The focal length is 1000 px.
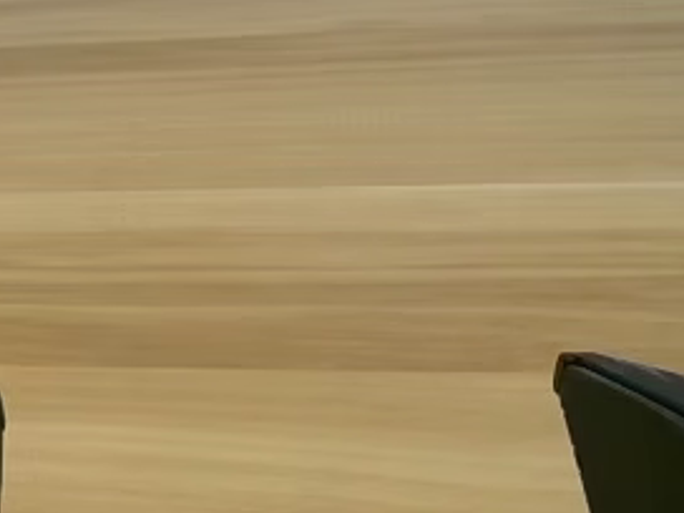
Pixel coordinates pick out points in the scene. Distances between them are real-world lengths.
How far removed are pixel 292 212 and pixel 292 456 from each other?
0.10 meters

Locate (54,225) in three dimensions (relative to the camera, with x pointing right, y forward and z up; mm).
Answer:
(-81, 275, 9)

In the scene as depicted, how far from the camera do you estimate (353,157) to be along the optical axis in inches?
12.41

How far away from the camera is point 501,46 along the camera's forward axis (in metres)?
0.39

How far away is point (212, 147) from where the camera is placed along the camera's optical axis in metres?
0.32

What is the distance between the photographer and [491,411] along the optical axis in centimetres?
21.2

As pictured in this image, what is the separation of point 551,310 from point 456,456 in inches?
2.34

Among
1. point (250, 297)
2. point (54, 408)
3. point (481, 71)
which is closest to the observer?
point (54, 408)

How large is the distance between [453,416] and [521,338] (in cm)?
3.4

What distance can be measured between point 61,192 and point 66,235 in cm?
2.7

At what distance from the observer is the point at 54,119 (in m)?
0.34

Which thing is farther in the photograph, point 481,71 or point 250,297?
point 481,71

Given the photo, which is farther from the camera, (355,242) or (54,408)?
(355,242)

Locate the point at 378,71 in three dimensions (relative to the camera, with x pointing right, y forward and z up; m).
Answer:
(0.012, 0.374, 0.066)

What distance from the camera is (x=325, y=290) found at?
0.820 ft

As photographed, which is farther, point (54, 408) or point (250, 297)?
point (250, 297)

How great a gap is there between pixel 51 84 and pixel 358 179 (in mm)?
137

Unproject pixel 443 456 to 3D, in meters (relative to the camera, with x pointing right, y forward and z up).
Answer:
(0.020, 0.200, -0.040)

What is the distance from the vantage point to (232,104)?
1.142 ft

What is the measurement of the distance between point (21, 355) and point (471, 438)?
3.99 inches

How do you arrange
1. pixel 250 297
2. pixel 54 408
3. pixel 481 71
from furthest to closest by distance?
pixel 481 71
pixel 250 297
pixel 54 408

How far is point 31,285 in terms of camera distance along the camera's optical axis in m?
0.25

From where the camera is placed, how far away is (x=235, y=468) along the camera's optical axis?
0.19 metres
